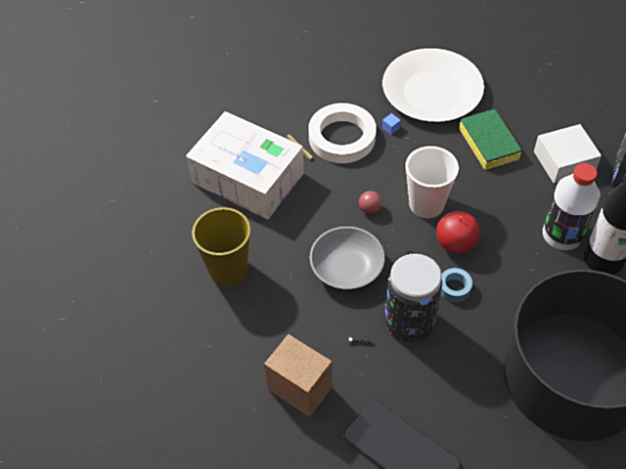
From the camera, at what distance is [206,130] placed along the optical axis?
58.95 inches

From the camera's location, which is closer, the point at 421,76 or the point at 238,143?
the point at 238,143

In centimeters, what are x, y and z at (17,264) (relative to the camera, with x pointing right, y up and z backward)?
(-45.3, -4.6, -135.0)

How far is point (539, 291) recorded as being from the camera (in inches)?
47.02

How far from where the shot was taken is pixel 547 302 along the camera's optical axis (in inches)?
48.66

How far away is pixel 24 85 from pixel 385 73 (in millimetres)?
641

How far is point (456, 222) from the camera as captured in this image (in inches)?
51.34

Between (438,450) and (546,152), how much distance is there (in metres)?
0.53

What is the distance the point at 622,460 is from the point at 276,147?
0.68 meters

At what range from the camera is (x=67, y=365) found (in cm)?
124.8

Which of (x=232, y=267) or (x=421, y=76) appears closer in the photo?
(x=232, y=267)

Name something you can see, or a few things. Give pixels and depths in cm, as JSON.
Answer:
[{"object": "box", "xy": [245, 164], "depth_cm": 136.4}]

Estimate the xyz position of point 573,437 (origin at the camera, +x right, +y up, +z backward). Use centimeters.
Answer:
(34.3, -26.7, -116.0)

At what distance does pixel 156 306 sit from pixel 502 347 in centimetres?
50.5

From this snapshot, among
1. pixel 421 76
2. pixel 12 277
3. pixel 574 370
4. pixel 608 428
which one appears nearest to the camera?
pixel 608 428

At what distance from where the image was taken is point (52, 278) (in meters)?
1.33

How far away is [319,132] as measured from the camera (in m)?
1.46

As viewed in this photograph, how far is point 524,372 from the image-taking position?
112.3 centimetres
